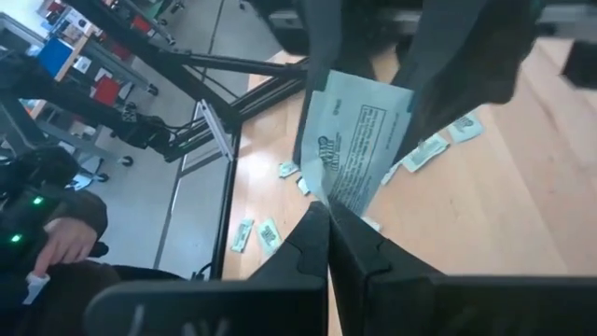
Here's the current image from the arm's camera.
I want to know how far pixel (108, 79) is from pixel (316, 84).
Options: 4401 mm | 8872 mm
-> 4401 mm
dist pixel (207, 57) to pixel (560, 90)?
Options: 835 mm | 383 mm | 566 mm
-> 566 mm
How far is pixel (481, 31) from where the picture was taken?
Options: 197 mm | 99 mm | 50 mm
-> 99 mm
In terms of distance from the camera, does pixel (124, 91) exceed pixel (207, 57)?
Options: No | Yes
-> Yes
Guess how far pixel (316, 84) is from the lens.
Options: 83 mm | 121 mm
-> 121 mm
